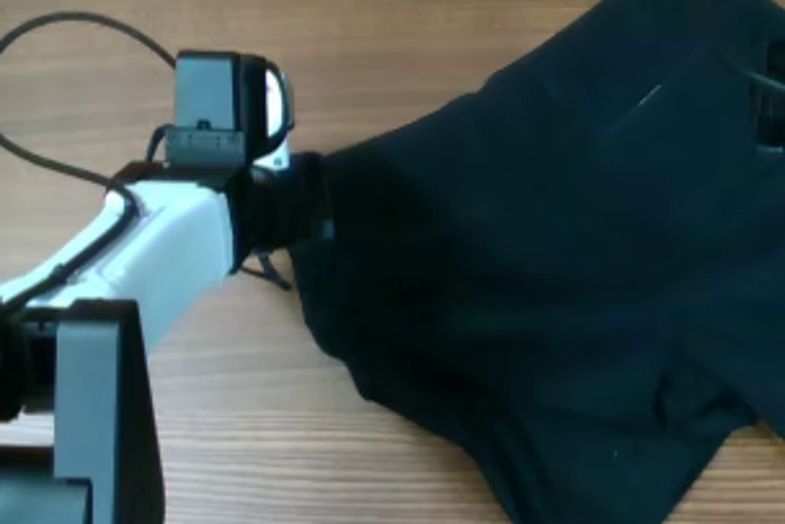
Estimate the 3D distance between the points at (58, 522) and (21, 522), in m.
0.01
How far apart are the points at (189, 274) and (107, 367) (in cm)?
15.6
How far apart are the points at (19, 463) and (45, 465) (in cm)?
1.1
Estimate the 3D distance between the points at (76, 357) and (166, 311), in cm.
11.6
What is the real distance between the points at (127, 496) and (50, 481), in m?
0.03
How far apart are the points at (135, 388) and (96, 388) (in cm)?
2.0
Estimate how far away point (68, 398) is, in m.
0.48
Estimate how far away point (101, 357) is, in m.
0.48
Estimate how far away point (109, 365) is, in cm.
48.4
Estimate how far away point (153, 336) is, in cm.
58.1
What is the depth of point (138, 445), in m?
0.51
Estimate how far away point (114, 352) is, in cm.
48.4
